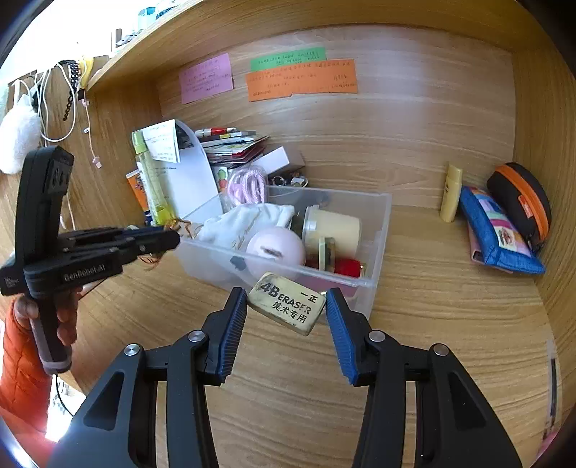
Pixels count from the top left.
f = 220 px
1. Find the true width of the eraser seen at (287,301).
2.4 cm
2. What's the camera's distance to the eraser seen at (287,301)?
11.7 cm
